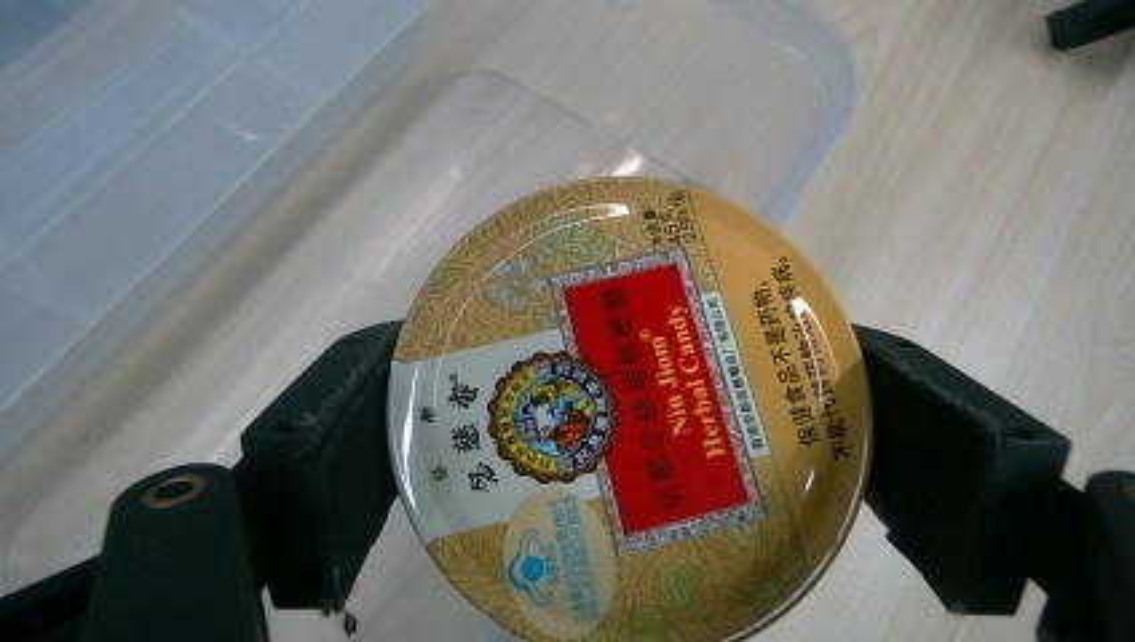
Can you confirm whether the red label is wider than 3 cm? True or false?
false
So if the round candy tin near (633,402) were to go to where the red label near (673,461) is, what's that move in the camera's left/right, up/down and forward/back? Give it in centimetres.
right by 0.5 cm, then down by 0.8 cm, then back by 0.1 cm
